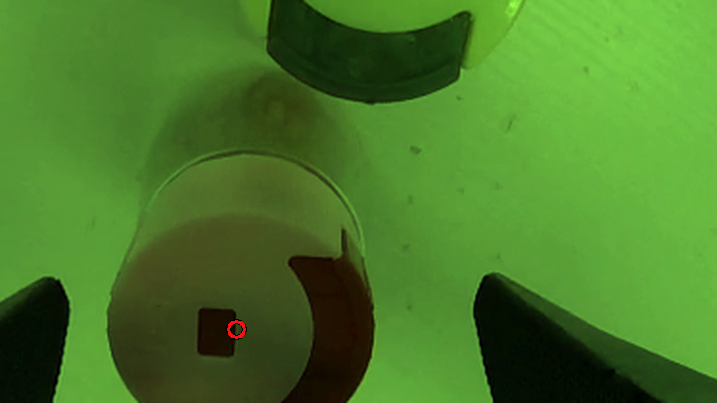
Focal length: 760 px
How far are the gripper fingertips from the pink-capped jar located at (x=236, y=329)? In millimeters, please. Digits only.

23

